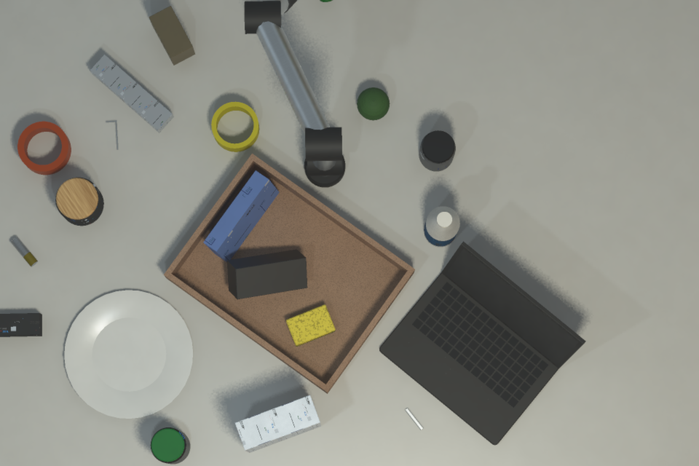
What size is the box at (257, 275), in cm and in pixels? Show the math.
True size ≈ 15.8 cm
Endpoints: (228, 280), (306, 268)
Size in the image = √((306 - 228)² + (280 - 268)²) = 79 px
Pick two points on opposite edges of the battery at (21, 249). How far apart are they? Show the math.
True size ≈ 6.7 cm
Endpoints: (13, 238), (34, 264)
Size in the image = √((34 - 13)² + (264 - 238)²) = 33 px
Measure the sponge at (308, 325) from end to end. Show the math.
True size ≈ 8.3 cm
Endpoints: (291, 333), (330, 317)
Size in the image = √((330 - 291)² + (333 - 317)²) = 42 px
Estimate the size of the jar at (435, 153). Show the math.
True size ≈ 8.3 cm
Endpoints: (430, 169), (443, 131)
Size in the image = √((443 - 430)² + (169 - 131)²) = 40 px
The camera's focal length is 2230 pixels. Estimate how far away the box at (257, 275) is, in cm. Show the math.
Depth = focal length · true size / size in the image = 2230 · 15.8 / 79 = 446.0 cm
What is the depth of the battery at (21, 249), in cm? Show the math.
Depth = focal length · true size / size in the image = 2230 · 6.7 / 33 = 452.8 cm
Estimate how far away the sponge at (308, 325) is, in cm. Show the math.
Depth = focal length · true size / size in the image = 2230 · 8.3 / 42 = 440.7 cm
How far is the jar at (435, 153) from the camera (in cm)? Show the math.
Depth = focal length · true size / size in the image = 2230 · 8.3 / 40 = 462.7 cm
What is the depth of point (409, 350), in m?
4.47
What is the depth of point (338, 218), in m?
4.44
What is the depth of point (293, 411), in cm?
423.5
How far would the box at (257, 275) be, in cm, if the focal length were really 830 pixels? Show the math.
Depth = focal length · true size / size in the image = 830 · 15.8 / 79 = 166.0 cm
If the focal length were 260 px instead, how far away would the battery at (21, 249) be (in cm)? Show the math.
Depth = focal length · true size / size in the image = 260 · 6.7 / 33 = 52.8 cm
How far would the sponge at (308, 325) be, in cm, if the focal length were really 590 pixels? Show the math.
Depth = focal length · true size / size in the image = 590 · 8.3 / 42 = 116.6 cm
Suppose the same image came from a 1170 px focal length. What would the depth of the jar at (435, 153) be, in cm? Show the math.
Depth = focal length · true size / size in the image = 1170 · 8.3 / 40 = 242.8 cm
